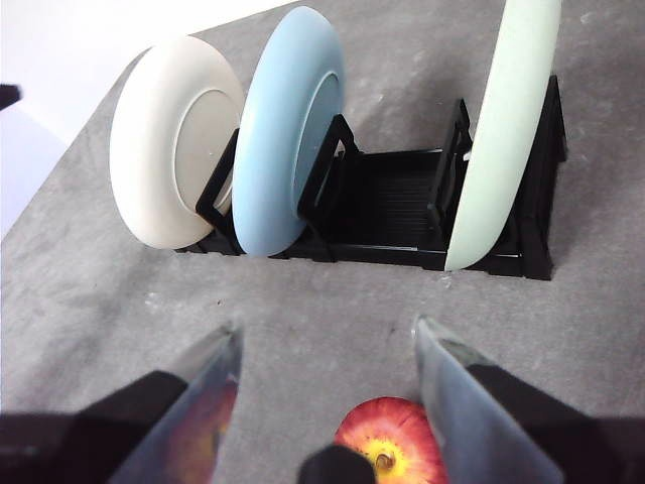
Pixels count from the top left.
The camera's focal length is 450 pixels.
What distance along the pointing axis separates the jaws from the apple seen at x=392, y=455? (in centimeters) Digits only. 7.3
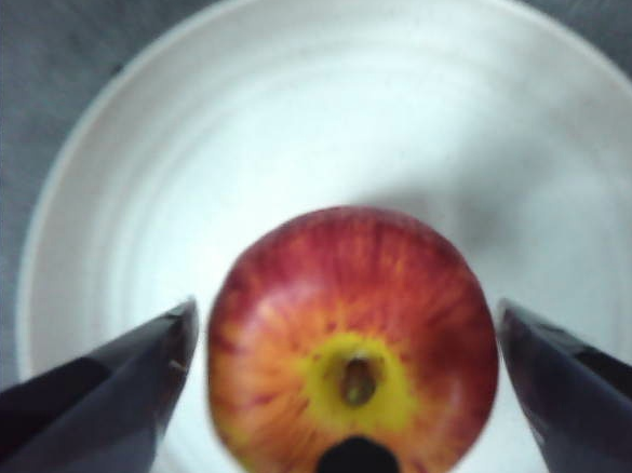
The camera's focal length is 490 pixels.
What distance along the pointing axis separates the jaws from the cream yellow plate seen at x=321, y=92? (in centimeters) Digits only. 4.0
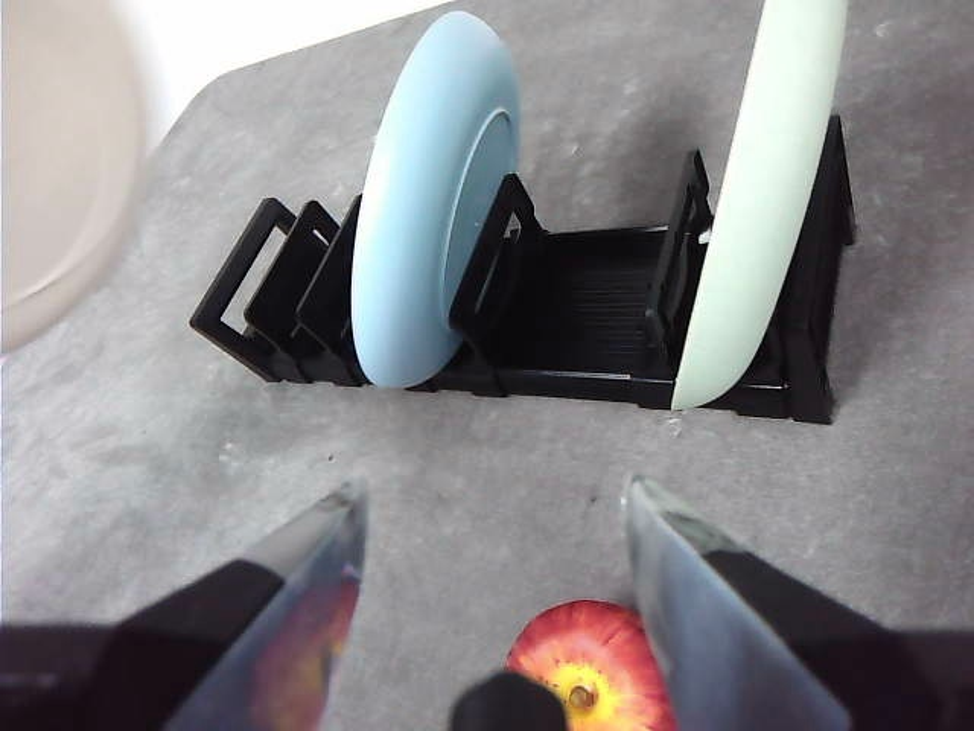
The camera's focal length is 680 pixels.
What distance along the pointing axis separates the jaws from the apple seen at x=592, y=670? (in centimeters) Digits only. 7.6
